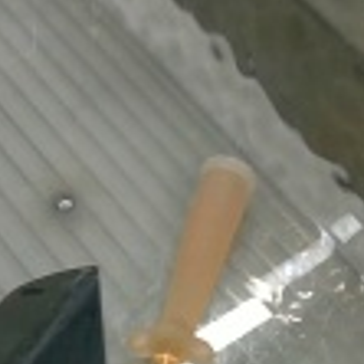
[request] depth from camera for pixel (221,90)
[reply] 28.6 cm
[request] How far from the camera would you say the wooden-handled spoon near (175,342) is?
[reply] 23.0 cm
[request] camera to pixel (293,217) distance pls
[reply] 27.1 cm
